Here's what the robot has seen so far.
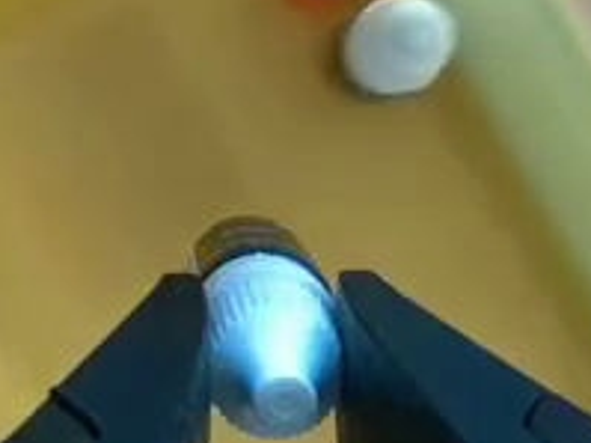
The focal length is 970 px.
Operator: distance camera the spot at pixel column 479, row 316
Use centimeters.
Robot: 21.2 cm
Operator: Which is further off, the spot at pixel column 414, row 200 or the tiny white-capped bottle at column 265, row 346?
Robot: The spot at pixel column 414, row 200
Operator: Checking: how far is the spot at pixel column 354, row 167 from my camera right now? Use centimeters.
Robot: 20.7 cm
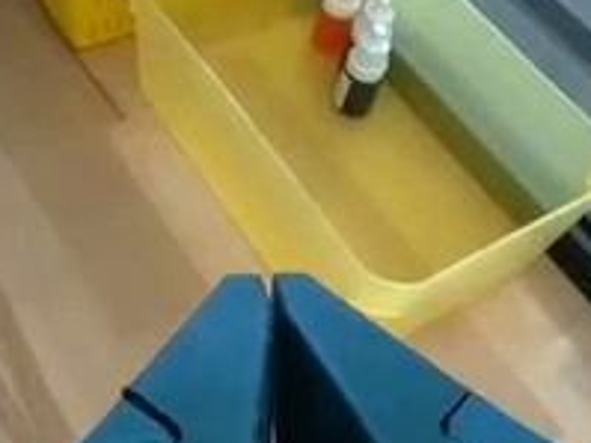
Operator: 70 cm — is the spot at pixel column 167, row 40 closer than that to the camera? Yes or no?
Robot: Yes
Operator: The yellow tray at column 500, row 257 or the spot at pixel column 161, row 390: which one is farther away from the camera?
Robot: The yellow tray at column 500, row 257
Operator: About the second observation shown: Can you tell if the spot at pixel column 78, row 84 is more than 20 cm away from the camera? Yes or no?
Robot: Yes
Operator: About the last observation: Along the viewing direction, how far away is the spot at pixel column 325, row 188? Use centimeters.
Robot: 42.3 cm
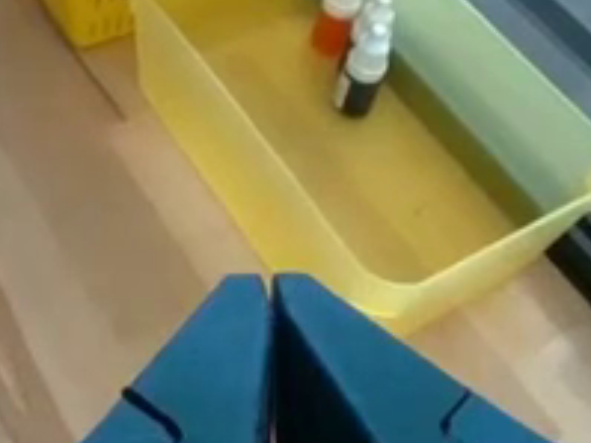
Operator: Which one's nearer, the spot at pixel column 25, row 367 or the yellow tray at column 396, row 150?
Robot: The spot at pixel column 25, row 367
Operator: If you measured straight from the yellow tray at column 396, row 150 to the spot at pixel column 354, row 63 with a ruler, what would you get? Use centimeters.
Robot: 4.4 cm
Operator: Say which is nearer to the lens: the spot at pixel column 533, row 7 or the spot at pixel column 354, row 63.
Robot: The spot at pixel column 354, row 63
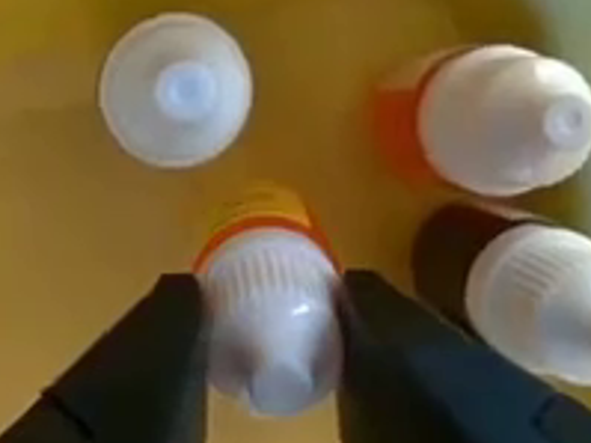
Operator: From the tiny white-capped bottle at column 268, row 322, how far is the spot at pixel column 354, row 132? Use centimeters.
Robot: 5.5 cm
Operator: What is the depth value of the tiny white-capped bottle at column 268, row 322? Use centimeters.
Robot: 9.6 cm
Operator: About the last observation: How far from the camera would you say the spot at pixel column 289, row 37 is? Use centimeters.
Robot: 14.0 cm
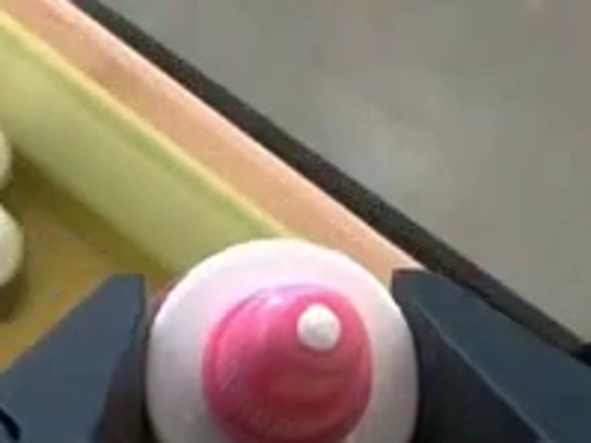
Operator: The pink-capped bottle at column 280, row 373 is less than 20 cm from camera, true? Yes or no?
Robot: Yes
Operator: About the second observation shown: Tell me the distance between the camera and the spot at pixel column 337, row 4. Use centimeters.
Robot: 44.2 cm
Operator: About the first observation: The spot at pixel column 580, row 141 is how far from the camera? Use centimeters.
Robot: 16.9 cm
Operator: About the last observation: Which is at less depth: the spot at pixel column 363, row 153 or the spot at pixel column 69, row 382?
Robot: The spot at pixel column 69, row 382
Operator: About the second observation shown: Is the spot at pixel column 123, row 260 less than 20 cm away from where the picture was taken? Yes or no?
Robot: No
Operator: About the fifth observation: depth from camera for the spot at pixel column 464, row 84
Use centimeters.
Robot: 125.7 cm
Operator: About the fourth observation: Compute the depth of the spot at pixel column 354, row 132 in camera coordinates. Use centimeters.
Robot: 14.4 cm
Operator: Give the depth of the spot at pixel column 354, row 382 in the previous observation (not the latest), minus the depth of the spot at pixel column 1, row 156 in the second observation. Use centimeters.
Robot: -29.9 cm
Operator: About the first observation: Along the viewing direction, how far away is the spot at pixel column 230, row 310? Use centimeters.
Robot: 10.2 cm
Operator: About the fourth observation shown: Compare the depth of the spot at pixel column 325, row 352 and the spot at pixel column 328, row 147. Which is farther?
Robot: The spot at pixel column 328, row 147
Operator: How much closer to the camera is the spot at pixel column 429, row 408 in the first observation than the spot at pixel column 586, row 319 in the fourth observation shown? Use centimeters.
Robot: 3.0 cm
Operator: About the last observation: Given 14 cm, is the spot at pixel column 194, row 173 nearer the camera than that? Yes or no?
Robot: No
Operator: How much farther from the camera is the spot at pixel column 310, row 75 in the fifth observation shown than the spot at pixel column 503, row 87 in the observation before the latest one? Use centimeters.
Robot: 111.3 cm
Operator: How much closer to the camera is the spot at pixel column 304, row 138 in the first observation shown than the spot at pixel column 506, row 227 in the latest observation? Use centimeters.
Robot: 98.8 cm
